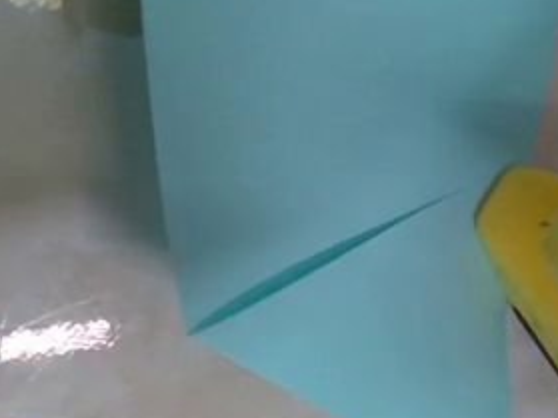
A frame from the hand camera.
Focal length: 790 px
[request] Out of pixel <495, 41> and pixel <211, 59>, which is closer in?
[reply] pixel <211, 59>
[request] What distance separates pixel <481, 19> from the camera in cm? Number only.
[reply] 14.2
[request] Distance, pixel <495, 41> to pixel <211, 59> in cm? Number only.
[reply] 6.4
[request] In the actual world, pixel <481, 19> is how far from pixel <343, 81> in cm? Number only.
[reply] 3.4
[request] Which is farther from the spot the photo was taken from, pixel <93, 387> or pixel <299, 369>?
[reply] pixel <299, 369>
